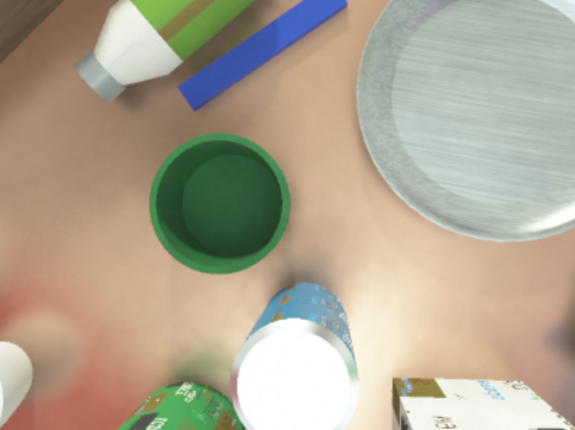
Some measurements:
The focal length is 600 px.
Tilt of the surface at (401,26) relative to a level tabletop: 24°
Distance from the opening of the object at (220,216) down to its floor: 45 millimetres
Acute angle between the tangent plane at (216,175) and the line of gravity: 90°
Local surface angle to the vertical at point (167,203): 4°
